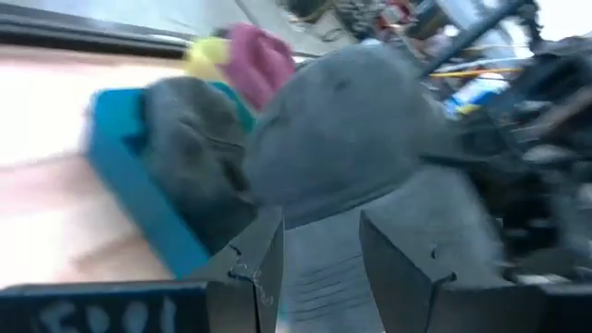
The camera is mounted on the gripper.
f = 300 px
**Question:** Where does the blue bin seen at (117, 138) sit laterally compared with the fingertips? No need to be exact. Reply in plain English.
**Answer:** Best guess: 7 inches to the left.

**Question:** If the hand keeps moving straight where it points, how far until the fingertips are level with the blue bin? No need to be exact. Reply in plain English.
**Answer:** About 6 inches along the axis.

